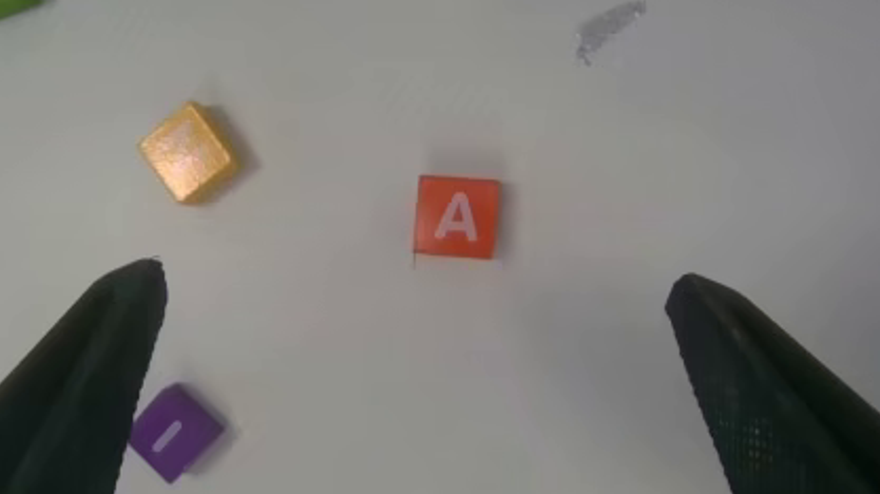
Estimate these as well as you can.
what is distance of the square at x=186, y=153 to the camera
About 26.9 cm.
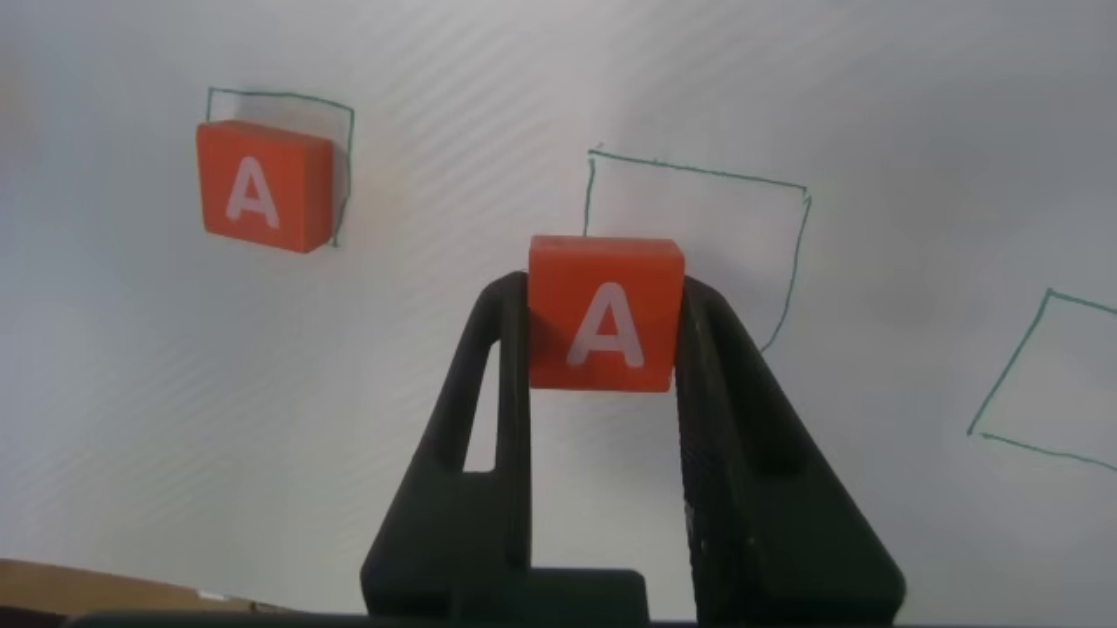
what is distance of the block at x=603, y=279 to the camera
About 11.0 cm.
